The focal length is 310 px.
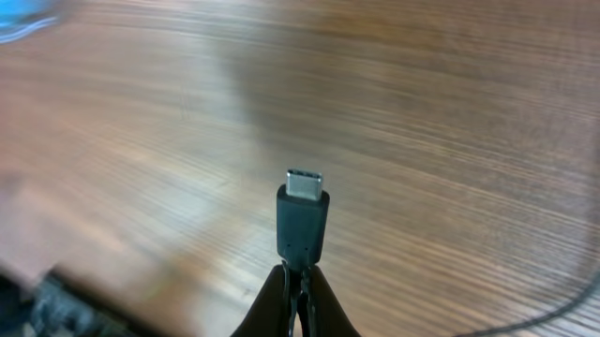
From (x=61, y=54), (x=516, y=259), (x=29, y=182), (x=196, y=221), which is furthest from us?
(x=29, y=182)

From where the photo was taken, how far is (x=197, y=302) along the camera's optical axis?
12.88 inches

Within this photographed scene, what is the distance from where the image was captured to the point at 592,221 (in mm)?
177

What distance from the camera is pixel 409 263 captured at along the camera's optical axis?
0.740ft

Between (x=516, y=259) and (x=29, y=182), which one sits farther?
(x=29, y=182)

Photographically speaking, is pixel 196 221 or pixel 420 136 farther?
pixel 196 221

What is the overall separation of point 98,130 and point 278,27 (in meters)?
0.234

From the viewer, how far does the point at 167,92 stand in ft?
0.913

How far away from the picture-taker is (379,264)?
0.771 ft

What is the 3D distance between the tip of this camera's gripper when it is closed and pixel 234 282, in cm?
22.6

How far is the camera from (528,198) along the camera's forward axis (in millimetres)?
187

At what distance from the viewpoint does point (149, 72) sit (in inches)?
11.07

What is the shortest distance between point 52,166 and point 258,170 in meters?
0.296

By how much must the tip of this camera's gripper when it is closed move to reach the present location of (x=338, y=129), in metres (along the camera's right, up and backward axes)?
(0.031, 0.063, -0.129)

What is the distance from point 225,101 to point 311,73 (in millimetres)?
80

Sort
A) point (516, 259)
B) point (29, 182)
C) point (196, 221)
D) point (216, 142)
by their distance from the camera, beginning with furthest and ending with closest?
point (29, 182)
point (196, 221)
point (216, 142)
point (516, 259)

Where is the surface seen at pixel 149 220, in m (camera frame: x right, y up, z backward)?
(-0.159, -0.057, -0.327)

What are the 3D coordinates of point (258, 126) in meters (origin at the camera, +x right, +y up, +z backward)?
(-0.032, 0.034, -0.249)

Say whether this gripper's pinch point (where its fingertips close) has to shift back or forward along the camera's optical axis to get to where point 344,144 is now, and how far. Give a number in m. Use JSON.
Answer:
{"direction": "forward", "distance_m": 0.130}

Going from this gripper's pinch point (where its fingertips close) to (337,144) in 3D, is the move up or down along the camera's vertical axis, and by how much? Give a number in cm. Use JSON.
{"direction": "up", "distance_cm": 5.2}

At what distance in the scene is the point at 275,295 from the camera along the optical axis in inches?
2.80

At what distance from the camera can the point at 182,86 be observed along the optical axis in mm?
270

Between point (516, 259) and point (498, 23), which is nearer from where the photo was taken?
point (498, 23)

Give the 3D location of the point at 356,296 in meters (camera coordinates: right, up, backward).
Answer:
(0.049, -0.106, -0.248)

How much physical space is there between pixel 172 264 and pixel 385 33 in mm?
303

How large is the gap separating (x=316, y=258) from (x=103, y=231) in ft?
1.207

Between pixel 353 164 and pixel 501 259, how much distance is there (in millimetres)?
116
